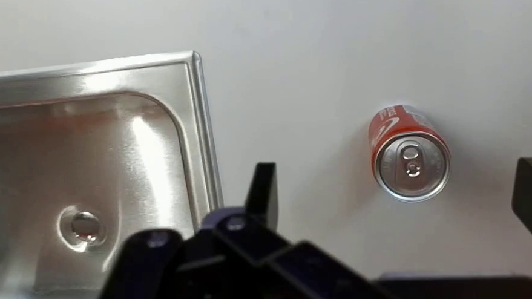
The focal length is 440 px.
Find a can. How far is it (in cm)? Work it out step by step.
Position in the image: (409, 149)
Opposite edges: (371, 157), (448, 148)
Size in pixels = sqrt((448 - 371)^2 + (157 - 148)^2) = 78 px
True size ≈ 5.6 cm
Depth = focal length * true size / size in pixels = 440 * 5.6 / 78 = 31.6 cm
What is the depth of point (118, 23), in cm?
42.2
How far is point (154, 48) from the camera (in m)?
0.424
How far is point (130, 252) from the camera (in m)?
0.104
